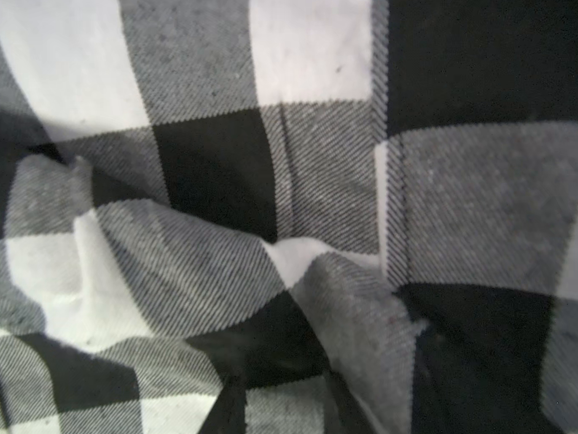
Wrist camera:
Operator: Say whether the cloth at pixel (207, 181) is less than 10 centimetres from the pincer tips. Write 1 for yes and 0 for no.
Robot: 1
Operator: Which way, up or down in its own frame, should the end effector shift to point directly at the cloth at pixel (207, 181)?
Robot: up
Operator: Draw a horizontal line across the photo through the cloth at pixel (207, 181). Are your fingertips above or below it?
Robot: below
